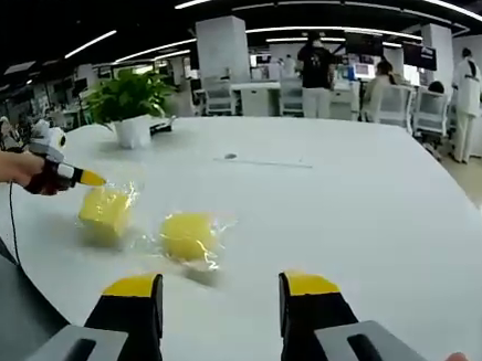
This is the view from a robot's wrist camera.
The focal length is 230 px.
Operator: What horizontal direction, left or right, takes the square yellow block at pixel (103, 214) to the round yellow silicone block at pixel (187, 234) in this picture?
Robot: right
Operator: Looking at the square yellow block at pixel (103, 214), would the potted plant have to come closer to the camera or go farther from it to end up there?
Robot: closer
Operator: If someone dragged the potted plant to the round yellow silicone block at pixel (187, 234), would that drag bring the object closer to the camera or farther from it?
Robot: closer
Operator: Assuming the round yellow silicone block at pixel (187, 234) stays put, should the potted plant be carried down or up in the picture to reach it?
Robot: down
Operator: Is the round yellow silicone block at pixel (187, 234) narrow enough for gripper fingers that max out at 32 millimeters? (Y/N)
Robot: N
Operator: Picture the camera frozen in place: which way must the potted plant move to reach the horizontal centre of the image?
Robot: right
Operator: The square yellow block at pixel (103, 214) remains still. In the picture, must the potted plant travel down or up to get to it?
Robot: down
